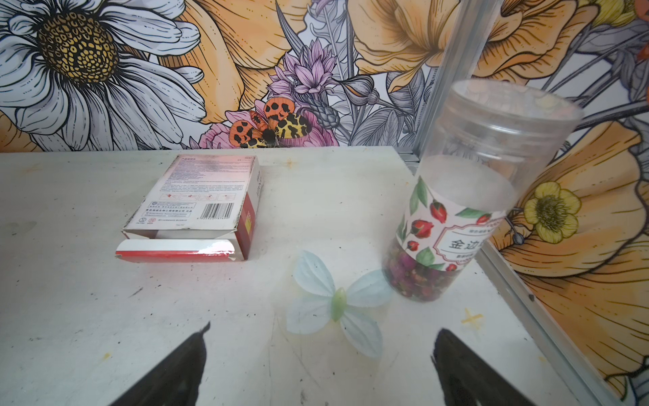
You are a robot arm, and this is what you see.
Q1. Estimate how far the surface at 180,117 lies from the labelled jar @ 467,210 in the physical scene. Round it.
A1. Measured point to point, the labelled jar @ 467,210 and the surface at 180,117 are 44 cm apart.

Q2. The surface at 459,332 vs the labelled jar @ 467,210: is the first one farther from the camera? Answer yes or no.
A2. Yes

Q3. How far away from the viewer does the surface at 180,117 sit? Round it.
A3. The estimated depth of the surface at 180,117 from the camera is 39 cm.

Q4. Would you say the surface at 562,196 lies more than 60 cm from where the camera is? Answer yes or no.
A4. No

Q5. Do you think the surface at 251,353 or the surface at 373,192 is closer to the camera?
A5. Between the surface at 251,353 and the surface at 373,192, the lens is nearest to the surface at 251,353.

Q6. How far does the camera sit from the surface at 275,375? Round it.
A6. The estimated depth of the surface at 275,375 from the camera is 17 cm.

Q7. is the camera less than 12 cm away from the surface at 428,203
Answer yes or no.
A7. No

